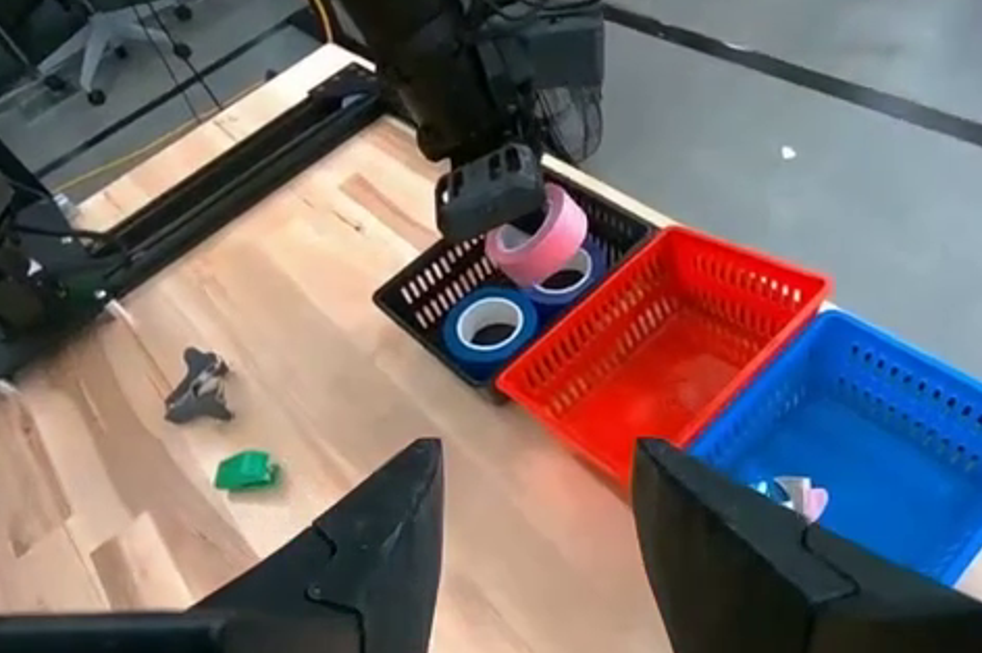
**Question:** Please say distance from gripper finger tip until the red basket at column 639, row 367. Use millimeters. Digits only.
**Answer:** 326

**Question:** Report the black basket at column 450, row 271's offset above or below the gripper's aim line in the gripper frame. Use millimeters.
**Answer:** down by 60

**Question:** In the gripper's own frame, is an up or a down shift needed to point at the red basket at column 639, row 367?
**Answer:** down

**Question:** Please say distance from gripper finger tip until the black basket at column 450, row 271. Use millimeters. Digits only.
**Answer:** 371

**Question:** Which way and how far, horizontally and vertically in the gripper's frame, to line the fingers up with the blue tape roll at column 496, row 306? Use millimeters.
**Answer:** left by 3, down by 78

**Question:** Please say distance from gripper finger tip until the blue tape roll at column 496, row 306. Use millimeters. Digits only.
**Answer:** 347

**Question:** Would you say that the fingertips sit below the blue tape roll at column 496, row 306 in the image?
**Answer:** yes

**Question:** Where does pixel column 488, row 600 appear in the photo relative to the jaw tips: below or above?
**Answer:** below

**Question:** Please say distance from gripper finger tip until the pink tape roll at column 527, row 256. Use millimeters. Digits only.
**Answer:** 318

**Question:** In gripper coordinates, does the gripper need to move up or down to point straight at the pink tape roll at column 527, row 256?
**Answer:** down

